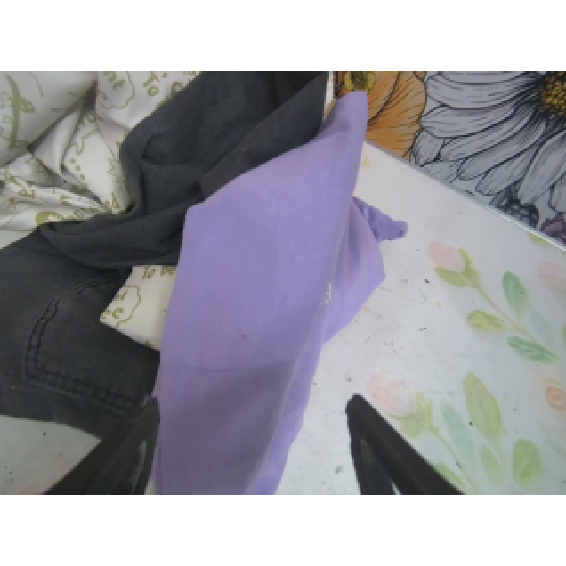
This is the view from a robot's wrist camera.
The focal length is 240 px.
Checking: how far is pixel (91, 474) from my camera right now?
Roughly 5.5 centimetres.

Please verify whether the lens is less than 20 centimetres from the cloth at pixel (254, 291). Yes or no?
Yes.

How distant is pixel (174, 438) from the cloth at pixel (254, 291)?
I'd say 8.6 centimetres.

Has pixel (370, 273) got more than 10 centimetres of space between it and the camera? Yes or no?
Yes.

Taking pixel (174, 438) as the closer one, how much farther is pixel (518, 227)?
Pixel (518, 227) sits 24.5 centimetres further back.

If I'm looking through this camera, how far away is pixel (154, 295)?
Close to 14.7 centimetres.

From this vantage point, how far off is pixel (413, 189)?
Estimated at 37.7 centimetres.

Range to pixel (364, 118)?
That's 16.1 centimetres.

